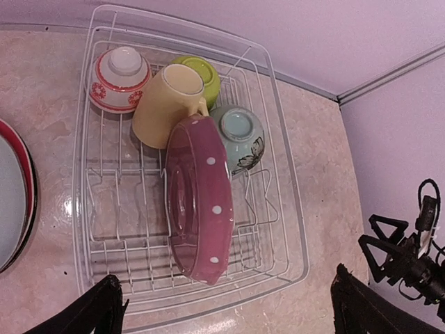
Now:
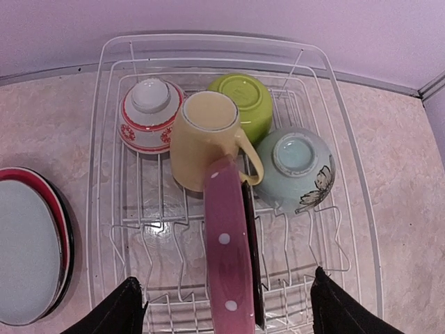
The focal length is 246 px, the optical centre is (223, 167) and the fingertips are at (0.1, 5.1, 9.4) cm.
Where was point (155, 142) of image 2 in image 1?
[122, 102]
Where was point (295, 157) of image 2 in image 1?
[238, 127]
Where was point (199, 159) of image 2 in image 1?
[168, 117]
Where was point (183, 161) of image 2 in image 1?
[153, 118]
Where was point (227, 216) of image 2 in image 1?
[210, 147]
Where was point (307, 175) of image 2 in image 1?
[247, 141]
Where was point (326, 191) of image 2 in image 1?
[258, 158]
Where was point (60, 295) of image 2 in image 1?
[21, 245]
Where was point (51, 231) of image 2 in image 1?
[18, 178]
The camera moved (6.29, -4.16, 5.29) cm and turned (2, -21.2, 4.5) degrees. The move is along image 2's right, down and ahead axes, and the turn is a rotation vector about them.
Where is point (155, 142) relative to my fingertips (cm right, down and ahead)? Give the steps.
In image 1: (122, 102)
Lens distortion: too large to triangulate
Depth by eye ≈ 30.0 cm
Right of the camera ≈ -8.5 cm
Down from the camera ≈ -3.1 cm
From the fingertips = (right, down, depth) - fingertips = (-8.5, -3.1, 30.0) - (0.1, 5.1, 9.4) = (-8.6, -8.2, 20.6) cm
Would the fingertips close on that exact spot? no
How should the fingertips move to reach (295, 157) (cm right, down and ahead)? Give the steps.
In image 1: (238, 127)
Lens distortion: small
Without the rotation = (238, 127) rotated by (-2, 21.2, -4.5) degrees = (332, 127)
Shift in x = 332 - 295 = 37 px
Pixels from centre = 332 - 223 = 109 px
Depth = (focal length * move right - pixels from centre * move ahead) / shift = (246 * 6.29 - 109 * 5.29) / 37 = (1547.34 - 576.61) / 37 = 970.73 / 37 = 26.2 cm
Right of the camera ≈ 8.0 cm
Down from the camera ≈ -1.1 cm
From the fingertips = (right, down, depth) - fingertips = (8.0, -1.1, 26.2) - (0.1, 5.1, 9.4) = (7.9, -6.2, 16.8) cm
Would the fingertips close on that exact spot? no
